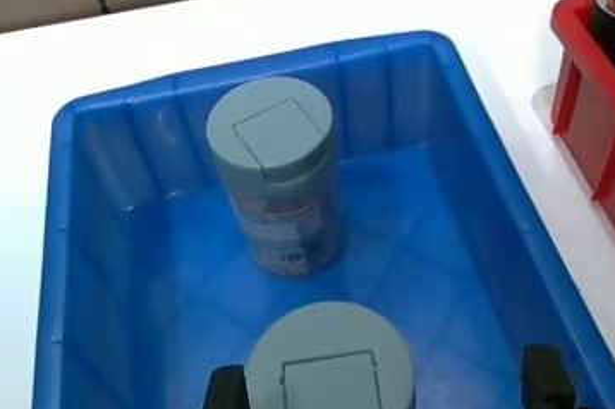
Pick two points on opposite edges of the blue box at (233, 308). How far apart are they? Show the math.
True size ≈ 17.0 cm
Opposite edges: (39, 331), (566, 271)
Apparent size = sqrt((566 - 39)^2 + (331 - 271)^2) = 530 px
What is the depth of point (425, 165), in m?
0.339
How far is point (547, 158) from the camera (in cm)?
34.8
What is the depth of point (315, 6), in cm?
44.1
